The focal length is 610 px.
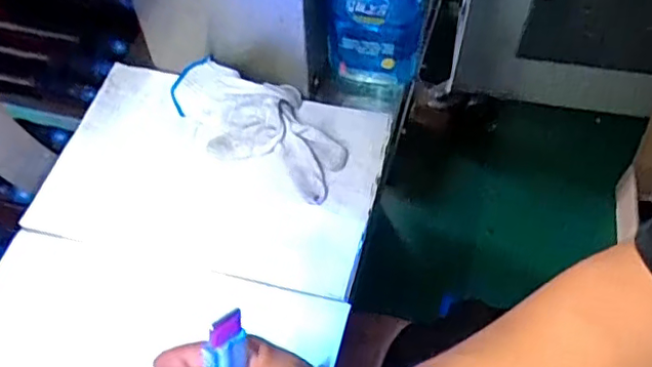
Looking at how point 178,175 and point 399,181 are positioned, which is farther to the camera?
point 399,181

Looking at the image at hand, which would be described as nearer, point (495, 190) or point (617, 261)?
point (617, 261)

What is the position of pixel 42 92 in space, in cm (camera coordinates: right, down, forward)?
(-31.7, -10.2, 68.8)

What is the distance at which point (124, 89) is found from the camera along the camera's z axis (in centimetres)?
61.9

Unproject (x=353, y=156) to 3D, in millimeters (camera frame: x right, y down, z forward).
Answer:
(25, -25, 568)

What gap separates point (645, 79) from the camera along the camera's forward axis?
1257 mm

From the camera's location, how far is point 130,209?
1.836 feet

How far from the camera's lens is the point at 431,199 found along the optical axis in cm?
133.0

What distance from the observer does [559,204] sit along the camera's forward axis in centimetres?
140.6

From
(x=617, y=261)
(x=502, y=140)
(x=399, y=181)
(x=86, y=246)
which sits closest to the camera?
(x=617, y=261)

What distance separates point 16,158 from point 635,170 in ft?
4.26

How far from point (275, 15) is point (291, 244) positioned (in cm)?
20.0

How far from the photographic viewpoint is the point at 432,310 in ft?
4.52

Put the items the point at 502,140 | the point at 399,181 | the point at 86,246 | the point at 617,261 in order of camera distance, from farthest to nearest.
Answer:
the point at 502,140 > the point at 399,181 > the point at 86,246 > the point at 617,261

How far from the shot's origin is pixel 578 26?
1168 mm

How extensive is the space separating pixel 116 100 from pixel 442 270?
0.91 m

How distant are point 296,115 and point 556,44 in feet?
2.74

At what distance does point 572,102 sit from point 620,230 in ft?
1.06

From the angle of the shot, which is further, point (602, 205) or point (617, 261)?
point (602, 205)

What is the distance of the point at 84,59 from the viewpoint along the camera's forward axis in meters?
0.70

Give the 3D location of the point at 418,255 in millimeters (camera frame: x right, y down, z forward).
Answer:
(203, 158, 1344)

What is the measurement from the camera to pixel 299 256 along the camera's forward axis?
1.776 feet

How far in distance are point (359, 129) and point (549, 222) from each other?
92.9cm
